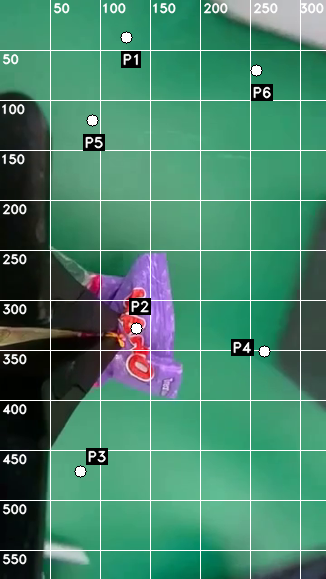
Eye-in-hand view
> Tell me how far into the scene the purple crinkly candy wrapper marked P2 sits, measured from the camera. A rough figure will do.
Roughly 11 centimetres
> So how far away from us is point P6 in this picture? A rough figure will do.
Roughly 14 centimetres
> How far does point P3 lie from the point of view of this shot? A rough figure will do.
Roughly 16 centimetres
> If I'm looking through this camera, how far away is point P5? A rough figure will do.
Roughly 12 centimetres
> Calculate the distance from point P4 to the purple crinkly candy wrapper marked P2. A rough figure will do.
Roughly 11 centimetres
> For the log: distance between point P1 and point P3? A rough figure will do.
Roughly 21 centimetres
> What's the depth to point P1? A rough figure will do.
Roughly 12 centimetres
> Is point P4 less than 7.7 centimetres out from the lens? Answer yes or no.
No
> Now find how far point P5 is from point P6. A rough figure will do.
Roughly 8 centimetres
